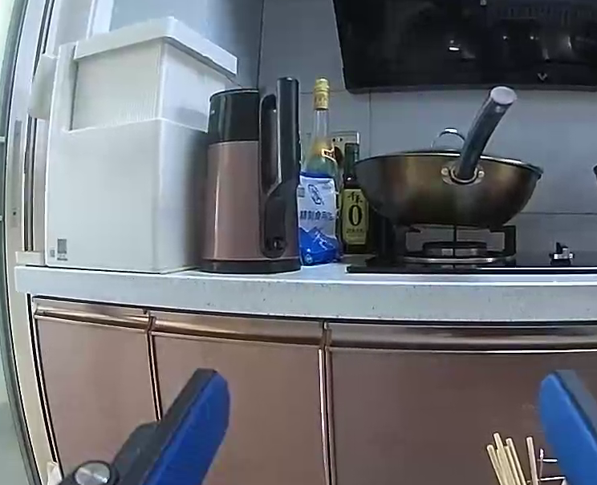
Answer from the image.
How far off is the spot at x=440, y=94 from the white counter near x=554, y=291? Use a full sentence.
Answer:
The distance of the white counter near x=554, y=291 from the spot at x=440, y=94 is about 70 centimetres.
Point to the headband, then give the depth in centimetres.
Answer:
I don't see the headband anywhere in the frame.
